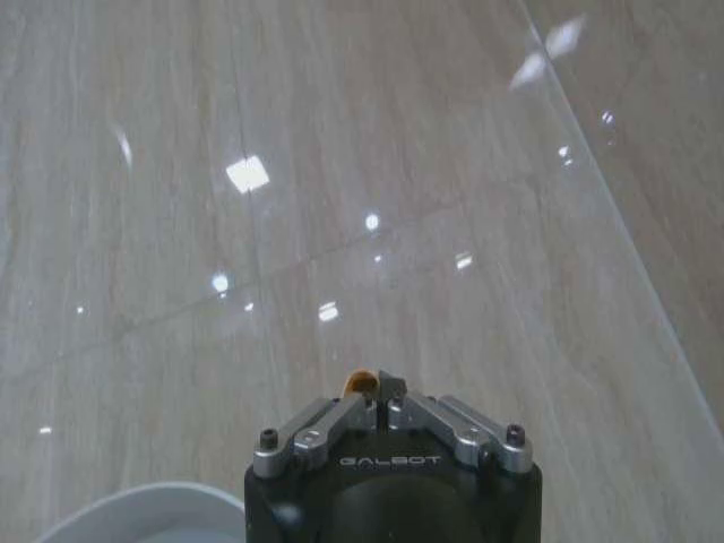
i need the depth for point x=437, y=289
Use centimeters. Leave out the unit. 51.8
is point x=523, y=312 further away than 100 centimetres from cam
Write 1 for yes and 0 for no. 0
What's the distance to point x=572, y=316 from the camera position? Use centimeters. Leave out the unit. 49.2
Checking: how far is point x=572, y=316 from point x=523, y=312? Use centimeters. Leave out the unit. 6.6
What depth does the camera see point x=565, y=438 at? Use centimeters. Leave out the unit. 45.8
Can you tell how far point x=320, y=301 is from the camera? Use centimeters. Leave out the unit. 52.9
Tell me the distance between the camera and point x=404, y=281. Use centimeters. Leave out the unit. 52.5
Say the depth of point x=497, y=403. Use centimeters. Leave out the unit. 47.5
